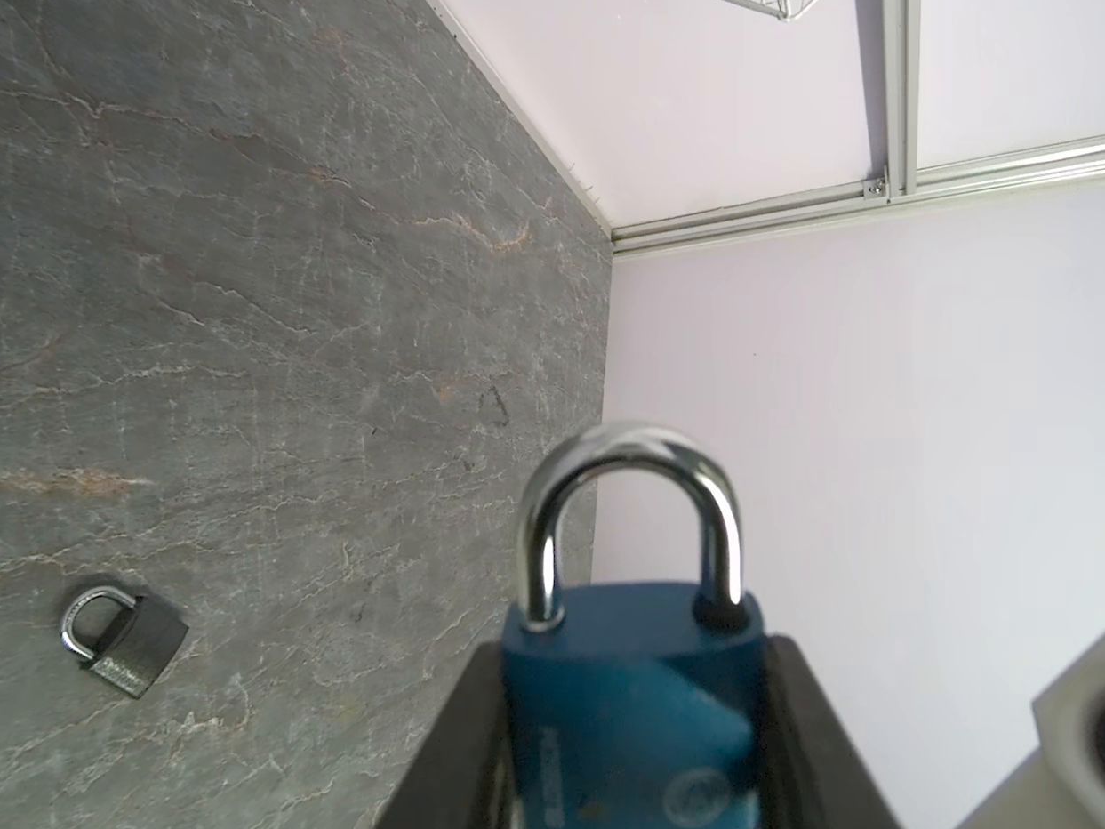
- Is the silver shackle the wrong answer to 'which is more to the left in this image, the silver shackle or the grey padlock at (133, 650)?'
- yes
- Suppose a sound pulse were emitted from the camera. Which would it hit later, the silver shackle or the grey padlock at (133, 650)?
- the grey padlock
- Is it accurate to tell a viewer of this photo that the silver shackle sits on the right side of the grey padlock at (133, 650)?
- yes
- If objects in the photo were listed from top to bottom, which of the blue padlock at (637, 680) or the silver shackle would come earlier?
- the silver shackle
- If pixels are streamed from the bottom row upward, does the silver shackle arrive after the grey padlock at (133, 650)?
- yes
- Stretching a string straight from the camera to each, which of the grey padlock at (133, 650) or the silver shackle needs less string?
- the silver shackle
